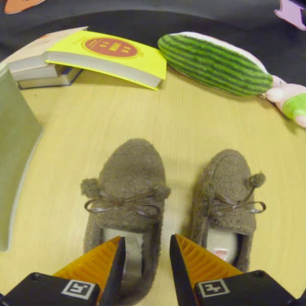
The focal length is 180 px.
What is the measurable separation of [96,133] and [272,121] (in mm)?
439

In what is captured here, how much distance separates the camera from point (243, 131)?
338 millimetres

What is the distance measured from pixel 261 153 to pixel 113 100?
1.076ft

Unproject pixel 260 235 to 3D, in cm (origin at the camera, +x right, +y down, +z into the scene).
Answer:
(17.5, 14.3, 21.2)

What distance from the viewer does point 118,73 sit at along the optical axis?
340 mm

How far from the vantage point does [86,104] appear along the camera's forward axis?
337 millimetres

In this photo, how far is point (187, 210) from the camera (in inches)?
9.06

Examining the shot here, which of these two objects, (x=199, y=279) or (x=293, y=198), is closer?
(x=199, y=279)

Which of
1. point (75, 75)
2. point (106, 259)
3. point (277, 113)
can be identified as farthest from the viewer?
point (277, 113)

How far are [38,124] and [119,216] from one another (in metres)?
0.254

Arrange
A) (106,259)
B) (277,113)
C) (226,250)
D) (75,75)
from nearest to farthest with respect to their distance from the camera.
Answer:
(106,259) < (226,250) < (75,75) < (277,113)

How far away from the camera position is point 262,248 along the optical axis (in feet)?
0.649

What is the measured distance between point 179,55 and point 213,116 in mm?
193

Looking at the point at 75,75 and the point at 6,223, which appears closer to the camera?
the point at 6,223

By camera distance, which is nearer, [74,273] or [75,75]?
[74,273]

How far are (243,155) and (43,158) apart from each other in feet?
1.180

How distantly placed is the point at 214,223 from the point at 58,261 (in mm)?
213

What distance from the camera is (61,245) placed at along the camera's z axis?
187mm

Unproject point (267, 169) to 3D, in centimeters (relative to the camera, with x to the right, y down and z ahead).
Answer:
(22.4, 2.8, 29.0)

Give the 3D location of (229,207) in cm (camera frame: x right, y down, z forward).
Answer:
(7.9, 6.1, 16.0)

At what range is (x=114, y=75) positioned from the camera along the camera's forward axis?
345mm

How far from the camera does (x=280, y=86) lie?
371 mm

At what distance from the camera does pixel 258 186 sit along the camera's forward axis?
175mm
